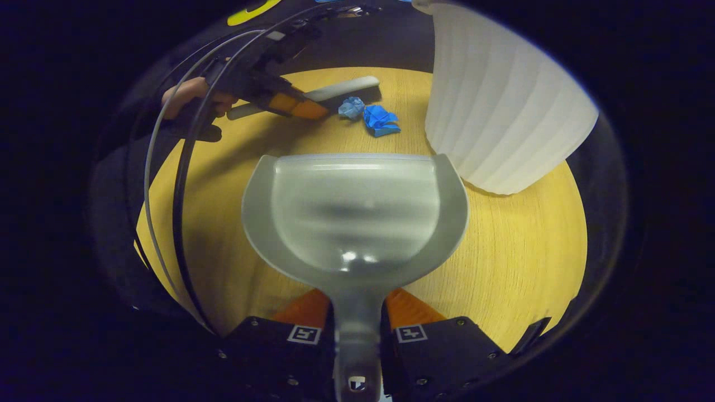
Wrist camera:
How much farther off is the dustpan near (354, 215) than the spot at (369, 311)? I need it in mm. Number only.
68
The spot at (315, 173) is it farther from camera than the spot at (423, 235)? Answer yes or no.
yes
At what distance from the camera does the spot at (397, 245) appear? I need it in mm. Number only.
153
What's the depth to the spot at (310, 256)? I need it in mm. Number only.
152
